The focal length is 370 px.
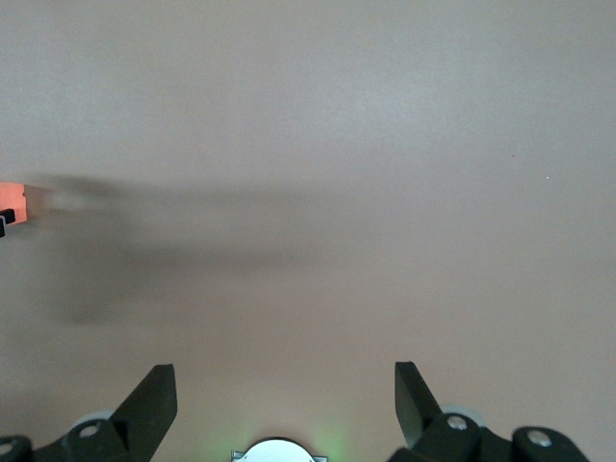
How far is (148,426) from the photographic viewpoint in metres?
0.12

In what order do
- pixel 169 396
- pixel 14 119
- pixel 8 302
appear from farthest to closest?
1. pixel 8 302
2. pixel 14 119
3. pixel 169 396

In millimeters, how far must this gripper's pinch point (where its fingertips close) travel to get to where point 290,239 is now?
460

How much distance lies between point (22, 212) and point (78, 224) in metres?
0.09

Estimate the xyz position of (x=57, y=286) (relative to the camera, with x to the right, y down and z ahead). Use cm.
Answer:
(-45.3, 9.6, 66.0)

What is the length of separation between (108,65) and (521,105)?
0.63 m

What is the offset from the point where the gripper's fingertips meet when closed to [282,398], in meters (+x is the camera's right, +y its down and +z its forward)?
(-0.042, 0.253, 0.533)

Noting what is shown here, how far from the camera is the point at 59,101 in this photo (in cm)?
58.2

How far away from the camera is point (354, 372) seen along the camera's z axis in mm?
678

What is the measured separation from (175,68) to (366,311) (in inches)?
19.60

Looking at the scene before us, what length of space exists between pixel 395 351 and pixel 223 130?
47.8 centimetres

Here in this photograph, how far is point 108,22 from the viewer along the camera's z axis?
55.2cm

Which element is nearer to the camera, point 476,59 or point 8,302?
point 476,59

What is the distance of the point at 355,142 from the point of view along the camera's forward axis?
580 mm

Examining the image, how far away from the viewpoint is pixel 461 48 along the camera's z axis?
54.1 centimetres

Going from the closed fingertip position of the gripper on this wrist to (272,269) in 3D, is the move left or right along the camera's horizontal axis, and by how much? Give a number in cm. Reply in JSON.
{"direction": "left", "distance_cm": 5.3}

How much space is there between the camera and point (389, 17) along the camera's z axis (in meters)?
0.54

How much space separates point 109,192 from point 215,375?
1.232ft

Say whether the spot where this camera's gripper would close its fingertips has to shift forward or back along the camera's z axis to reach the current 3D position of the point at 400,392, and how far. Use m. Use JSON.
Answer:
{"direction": "back", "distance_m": 0.025}

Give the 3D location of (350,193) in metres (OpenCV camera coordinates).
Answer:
(0.065, -0.062, 0.599)

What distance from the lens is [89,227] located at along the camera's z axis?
63.1 centimetres

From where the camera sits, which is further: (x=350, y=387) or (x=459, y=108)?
(x=350, y=387)

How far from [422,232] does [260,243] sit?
26.8cm

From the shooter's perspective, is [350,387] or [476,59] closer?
[476,59]

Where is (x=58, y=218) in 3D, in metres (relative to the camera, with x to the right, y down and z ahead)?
(-0.430, -0.023, 0.629)

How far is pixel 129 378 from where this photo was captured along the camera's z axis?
27.57 inches

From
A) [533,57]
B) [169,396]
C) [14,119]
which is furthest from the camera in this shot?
[14,119]
